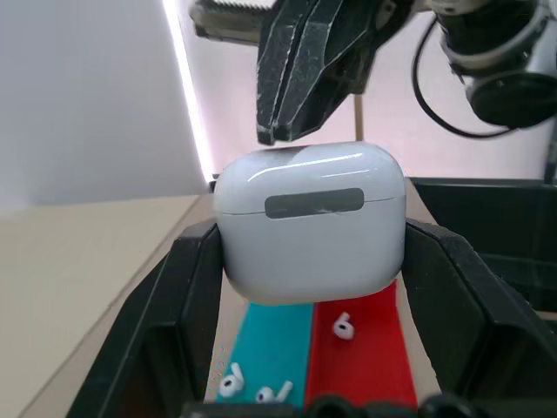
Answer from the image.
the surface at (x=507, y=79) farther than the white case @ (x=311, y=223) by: 12.8 cm
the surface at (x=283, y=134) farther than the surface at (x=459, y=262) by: 2.5 cm
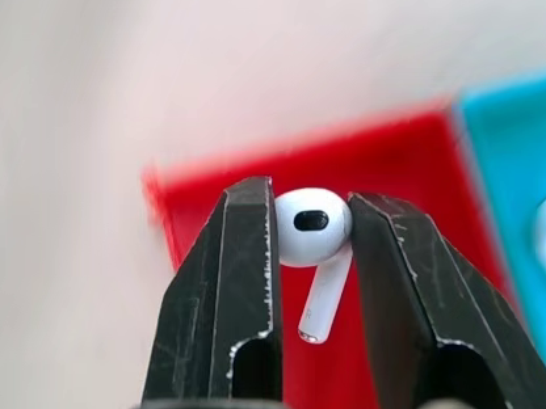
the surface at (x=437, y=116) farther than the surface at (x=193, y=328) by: 7.8 cm
